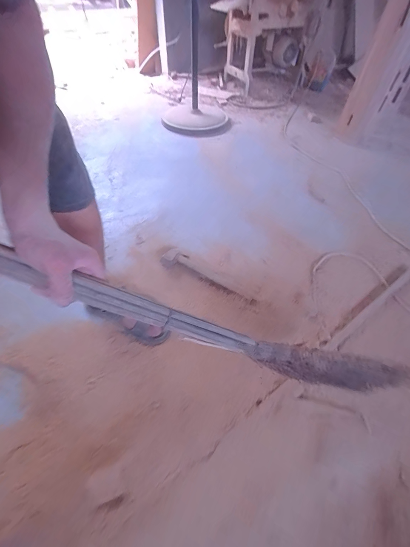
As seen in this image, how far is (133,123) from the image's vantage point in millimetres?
1606

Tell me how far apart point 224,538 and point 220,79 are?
2816mm

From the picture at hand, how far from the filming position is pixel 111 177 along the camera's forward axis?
3.872 ft

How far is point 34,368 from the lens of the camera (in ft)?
2.013

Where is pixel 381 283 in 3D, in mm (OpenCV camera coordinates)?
(579, 31, 805)

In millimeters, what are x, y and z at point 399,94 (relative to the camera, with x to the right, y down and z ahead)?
(1181, -1090, 1493)

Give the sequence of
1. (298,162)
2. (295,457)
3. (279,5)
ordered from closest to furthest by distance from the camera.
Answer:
(295,457)
(298,162)
(279,5)

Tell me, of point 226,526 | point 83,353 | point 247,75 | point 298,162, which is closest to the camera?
point 226,526

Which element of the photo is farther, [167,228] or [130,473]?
[167,228]

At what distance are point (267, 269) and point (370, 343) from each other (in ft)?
1.161

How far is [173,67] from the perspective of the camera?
2214 mm

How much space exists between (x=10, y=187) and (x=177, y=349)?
0.486m

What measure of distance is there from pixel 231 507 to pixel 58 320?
2.032ft

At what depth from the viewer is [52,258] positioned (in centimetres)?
29.1

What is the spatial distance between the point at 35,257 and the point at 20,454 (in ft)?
1.627

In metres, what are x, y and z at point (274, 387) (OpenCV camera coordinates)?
(0.163, 0.267, 0.573)

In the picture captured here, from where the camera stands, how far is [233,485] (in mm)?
473

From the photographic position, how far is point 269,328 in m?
0.694

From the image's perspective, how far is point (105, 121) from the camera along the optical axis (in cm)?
163.0

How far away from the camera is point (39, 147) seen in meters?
0.298

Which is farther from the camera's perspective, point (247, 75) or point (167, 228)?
point (247, 75)

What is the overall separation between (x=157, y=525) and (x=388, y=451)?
1.578ft
